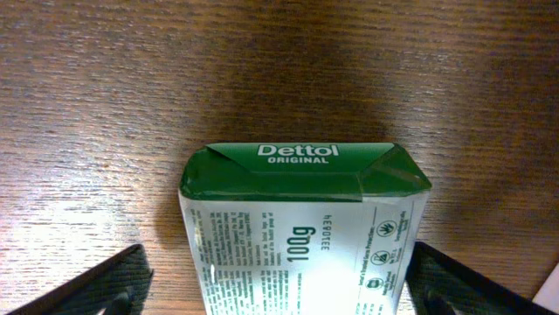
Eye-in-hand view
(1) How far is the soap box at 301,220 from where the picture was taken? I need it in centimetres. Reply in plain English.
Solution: Maybe 6.0 centimetres.
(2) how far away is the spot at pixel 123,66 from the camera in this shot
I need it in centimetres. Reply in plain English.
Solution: I'd say 7.5 centimetres.
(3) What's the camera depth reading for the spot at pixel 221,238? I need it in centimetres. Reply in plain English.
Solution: About 6.3 centimetres.
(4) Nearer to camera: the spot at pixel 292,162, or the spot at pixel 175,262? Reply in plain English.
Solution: Pretty sure it's the spot at pixel 292,162.
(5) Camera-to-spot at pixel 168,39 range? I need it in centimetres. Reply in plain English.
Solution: Approximately 7.2 centimetres.
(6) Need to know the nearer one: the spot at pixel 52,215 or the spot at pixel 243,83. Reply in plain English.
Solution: That would be the spot at pixel 243,83.
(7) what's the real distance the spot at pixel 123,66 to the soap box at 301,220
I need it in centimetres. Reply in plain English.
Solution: Approximately 6.1 centimetres.
